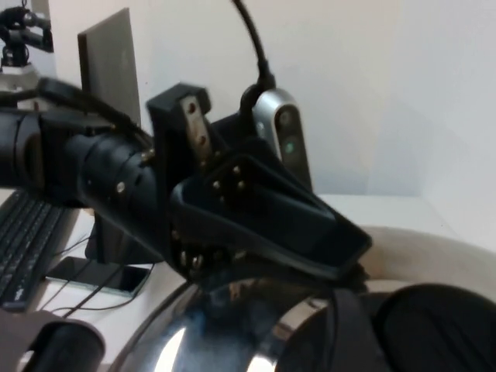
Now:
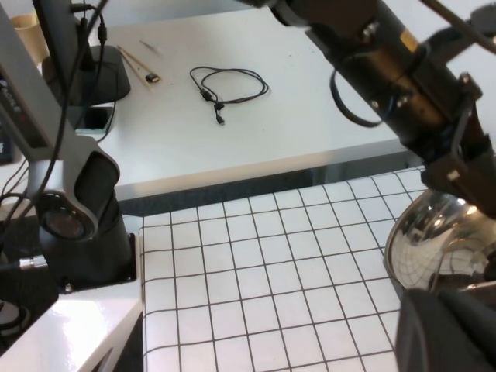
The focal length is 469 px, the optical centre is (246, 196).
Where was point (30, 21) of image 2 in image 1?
hidden
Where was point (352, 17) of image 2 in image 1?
moved
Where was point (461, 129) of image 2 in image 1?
moved
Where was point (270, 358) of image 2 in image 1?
out of view
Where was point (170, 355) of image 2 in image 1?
out of view
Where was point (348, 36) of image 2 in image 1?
moved
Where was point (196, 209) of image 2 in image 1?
out of view
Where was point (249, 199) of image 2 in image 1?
out of view
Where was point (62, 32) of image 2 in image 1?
hidden
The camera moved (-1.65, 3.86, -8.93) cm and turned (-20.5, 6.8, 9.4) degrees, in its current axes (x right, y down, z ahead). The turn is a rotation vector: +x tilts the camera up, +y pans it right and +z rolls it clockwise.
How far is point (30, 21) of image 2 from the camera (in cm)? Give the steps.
Same point in image 1: hidden, so can't triangulate
Depth ≈ 94.4 cm
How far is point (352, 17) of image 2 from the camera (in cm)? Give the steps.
Same point in image 1: it moved, so can't triangulate
Depth ≈ 32.4 cm
